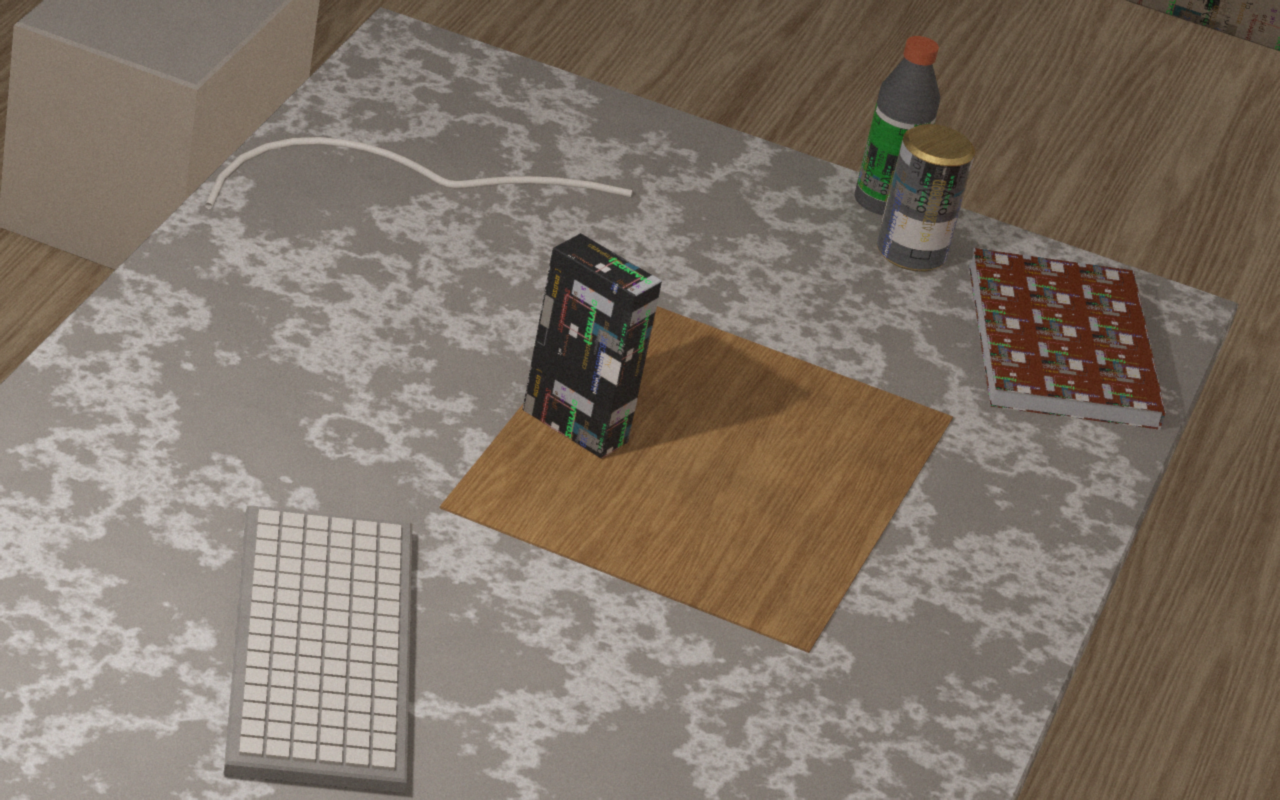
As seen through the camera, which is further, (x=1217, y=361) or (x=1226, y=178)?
(x=1226, y=178)

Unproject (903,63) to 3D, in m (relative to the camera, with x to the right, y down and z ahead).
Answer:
(0.240, -0.307, 3.213)

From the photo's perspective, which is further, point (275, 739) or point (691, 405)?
point (691, 405)

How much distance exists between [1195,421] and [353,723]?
210.8 centimetres

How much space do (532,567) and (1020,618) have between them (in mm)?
395

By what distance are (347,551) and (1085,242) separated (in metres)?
2.223

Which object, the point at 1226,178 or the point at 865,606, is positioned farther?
the point at 1226,178

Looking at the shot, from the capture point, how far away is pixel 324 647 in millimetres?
2621

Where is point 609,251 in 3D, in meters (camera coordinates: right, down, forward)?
(-0.025, -0.120, 2.842)

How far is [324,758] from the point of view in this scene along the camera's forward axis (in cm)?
251.8

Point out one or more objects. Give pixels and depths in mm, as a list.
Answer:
- box (591,345): 2847 mm

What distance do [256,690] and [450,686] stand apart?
0.502ft

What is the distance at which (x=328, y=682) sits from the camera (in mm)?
2585

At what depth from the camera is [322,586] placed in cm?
267.4

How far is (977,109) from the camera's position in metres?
4.993

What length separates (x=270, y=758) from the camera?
251.3cm

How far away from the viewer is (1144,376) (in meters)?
3.098

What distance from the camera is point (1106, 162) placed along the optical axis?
4934 mm
